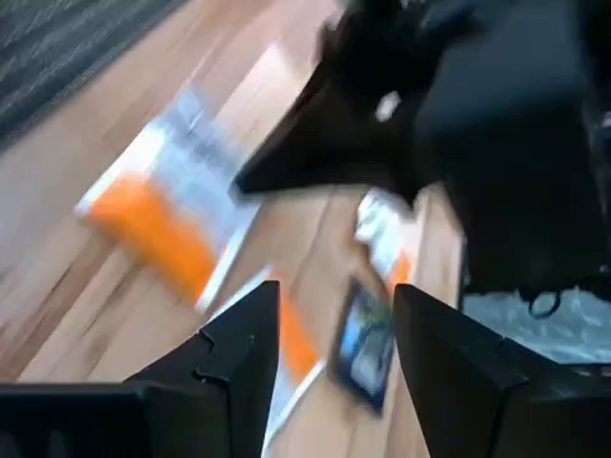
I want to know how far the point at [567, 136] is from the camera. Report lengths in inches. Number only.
3.3
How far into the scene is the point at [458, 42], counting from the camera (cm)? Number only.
11.7
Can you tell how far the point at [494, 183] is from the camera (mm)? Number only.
94
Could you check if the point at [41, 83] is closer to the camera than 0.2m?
Yes.
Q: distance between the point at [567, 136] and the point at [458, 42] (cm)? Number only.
5.0
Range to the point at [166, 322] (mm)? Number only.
161
